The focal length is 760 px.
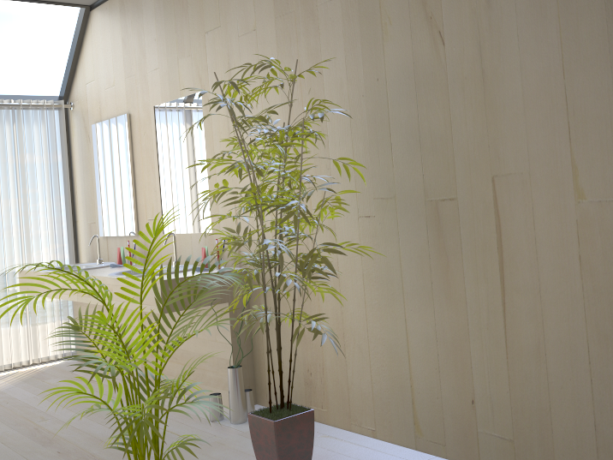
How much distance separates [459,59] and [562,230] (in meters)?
0.81

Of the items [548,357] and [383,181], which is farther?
[383,181]

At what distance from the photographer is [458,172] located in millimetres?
3026

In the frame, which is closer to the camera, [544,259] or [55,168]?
[544,259]

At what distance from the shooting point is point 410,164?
324cm

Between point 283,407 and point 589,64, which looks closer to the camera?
point 589,64

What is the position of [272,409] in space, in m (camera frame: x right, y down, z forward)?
(-0.14, 0.75, 3.27)

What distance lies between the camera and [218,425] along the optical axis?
13.4ft

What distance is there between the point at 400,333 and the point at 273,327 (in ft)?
3.31

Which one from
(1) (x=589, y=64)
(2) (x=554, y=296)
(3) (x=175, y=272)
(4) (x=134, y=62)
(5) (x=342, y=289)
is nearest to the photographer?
(1) (x=589, y=64)

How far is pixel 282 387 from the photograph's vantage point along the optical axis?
3226 millimetres

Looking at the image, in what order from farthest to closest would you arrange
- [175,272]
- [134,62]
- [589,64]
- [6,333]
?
[6,333] > [134,62] > [175,272] > [589,64]

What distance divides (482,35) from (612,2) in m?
0.56

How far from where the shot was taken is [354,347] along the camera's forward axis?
3.66m

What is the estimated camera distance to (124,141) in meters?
5.51

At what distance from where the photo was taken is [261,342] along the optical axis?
4315 millimetres

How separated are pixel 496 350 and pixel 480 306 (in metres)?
0.18

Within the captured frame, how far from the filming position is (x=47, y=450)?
12.9 ft

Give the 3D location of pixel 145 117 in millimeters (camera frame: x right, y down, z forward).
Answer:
(-1108, -775, 5267)

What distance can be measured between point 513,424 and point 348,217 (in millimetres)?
1217

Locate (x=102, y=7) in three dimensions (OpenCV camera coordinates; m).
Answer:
(-1.53, -1.67, 5.70)

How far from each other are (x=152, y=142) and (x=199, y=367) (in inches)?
62.1

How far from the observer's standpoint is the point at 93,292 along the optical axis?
2778mm
